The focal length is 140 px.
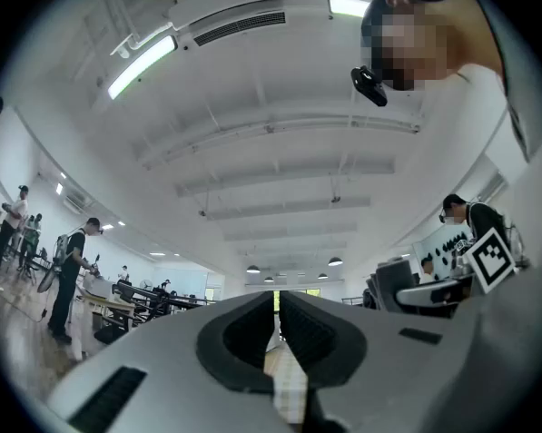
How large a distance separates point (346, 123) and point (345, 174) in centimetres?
122.7

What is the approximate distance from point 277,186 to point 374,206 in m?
3.215

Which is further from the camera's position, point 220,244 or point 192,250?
point 220,244

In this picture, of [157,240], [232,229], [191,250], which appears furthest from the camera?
[232,229]

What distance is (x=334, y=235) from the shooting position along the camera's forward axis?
5.193m

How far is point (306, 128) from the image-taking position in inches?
75.96

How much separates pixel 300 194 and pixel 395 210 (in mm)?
2616

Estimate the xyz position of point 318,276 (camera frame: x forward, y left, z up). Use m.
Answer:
(6.337, -2.382, -3.028)

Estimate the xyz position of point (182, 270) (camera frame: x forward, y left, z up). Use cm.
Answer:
(564.2, 428.5, -259.7)

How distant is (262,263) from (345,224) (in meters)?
4.344

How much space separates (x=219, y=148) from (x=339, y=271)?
23.205 feet

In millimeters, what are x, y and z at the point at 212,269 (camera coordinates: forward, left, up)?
(5078, 2355, -2123)

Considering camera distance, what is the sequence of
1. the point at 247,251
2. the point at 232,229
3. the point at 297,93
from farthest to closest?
the point at 247,251 > the point at 232,229 > the point at 297,93

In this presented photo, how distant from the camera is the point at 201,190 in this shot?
10.823ft

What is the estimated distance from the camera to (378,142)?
6.941 feet

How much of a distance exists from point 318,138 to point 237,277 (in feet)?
22.015

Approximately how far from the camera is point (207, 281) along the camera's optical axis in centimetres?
565.0

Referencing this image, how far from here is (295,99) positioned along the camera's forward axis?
5.327 ft

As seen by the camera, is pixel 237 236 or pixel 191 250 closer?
pixel 191 250

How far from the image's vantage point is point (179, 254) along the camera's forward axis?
3.536m

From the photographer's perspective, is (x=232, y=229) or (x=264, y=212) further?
(x=232, y=229)

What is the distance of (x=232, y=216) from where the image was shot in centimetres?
440.3

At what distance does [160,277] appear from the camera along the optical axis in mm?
5272
